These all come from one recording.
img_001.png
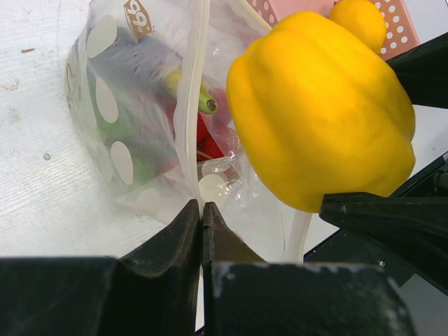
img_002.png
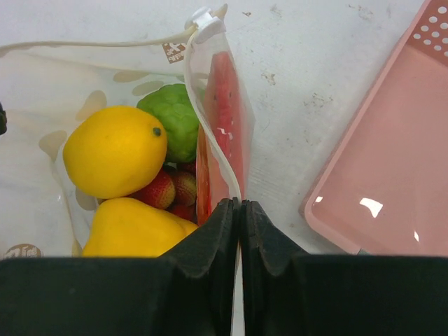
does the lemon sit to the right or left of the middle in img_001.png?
Right
